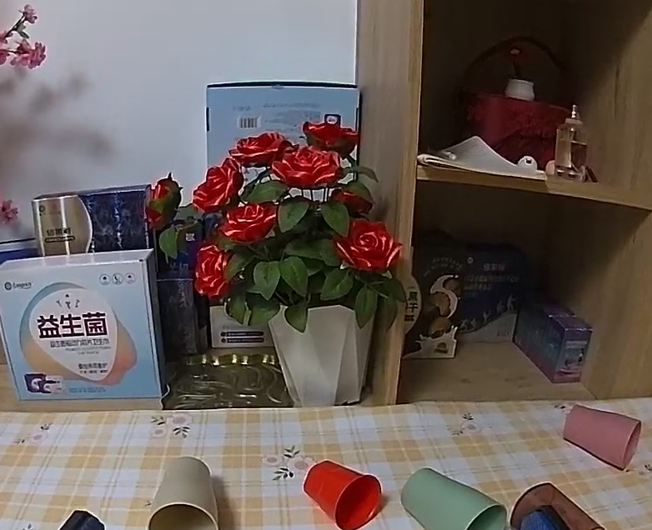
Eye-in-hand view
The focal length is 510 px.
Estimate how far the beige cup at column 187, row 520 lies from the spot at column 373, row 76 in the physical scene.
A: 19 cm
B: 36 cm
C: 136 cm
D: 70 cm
D: 70 cm

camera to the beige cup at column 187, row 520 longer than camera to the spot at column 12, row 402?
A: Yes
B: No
B: No

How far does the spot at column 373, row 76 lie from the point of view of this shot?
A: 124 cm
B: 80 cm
B: 80 cm

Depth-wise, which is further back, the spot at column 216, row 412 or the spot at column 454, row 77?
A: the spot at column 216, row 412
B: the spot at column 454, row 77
B: the spot at column 454, row 77

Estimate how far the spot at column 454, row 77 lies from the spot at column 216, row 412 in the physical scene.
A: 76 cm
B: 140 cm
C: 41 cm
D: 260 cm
A: 76 cm

